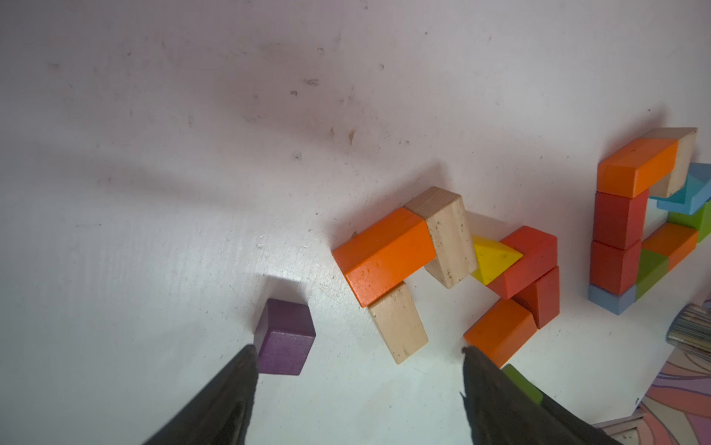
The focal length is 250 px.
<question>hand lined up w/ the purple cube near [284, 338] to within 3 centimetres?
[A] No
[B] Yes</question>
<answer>A</answer>
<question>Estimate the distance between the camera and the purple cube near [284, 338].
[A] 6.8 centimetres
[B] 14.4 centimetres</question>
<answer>B</answer>
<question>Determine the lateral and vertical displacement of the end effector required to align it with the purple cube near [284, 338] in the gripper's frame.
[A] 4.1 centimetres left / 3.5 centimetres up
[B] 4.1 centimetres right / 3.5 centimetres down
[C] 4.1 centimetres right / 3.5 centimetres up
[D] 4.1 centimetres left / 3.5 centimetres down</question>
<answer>D</answer>
